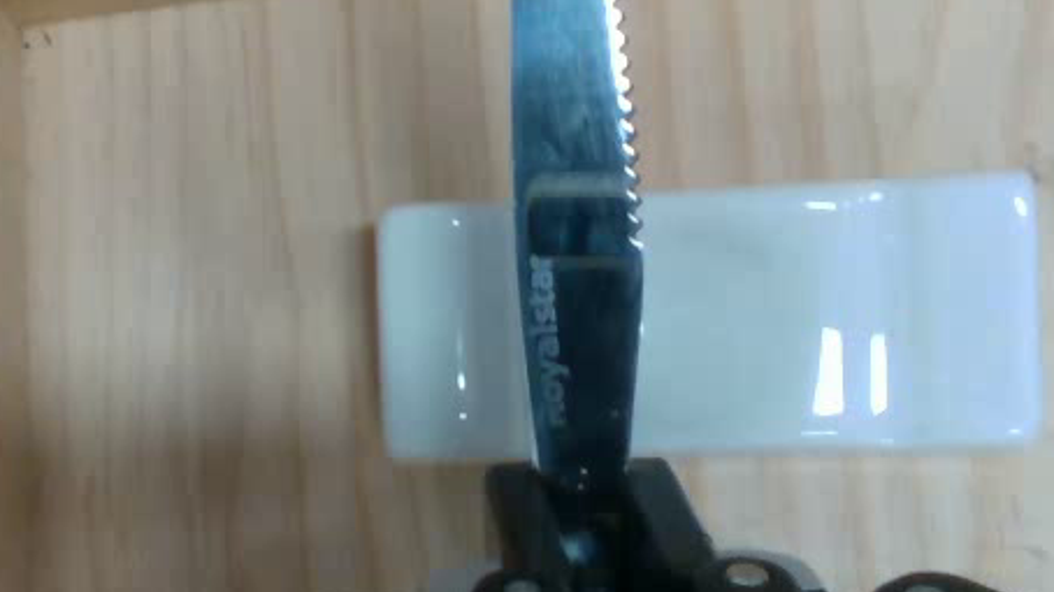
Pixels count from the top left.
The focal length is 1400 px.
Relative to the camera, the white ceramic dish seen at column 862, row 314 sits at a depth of 217 mm.
